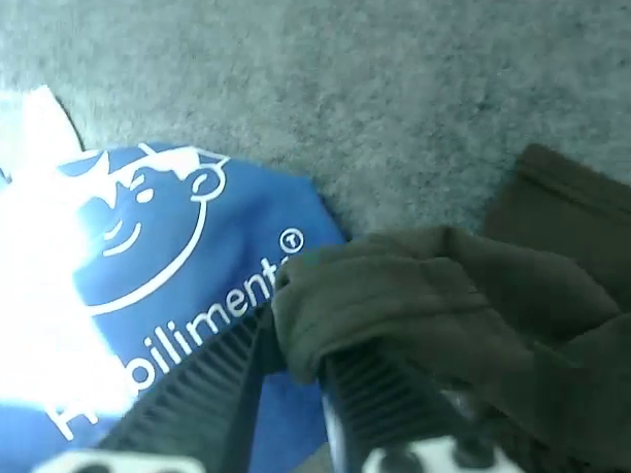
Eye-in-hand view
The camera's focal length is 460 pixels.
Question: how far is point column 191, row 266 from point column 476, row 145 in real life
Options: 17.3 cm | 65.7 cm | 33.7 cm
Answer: 17.3 cm

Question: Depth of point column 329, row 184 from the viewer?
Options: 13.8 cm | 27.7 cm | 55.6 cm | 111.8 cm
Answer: 27.7 cm

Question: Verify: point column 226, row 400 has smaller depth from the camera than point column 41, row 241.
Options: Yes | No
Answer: Yes

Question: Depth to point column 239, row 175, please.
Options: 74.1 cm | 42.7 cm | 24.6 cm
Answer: 24.6 cm

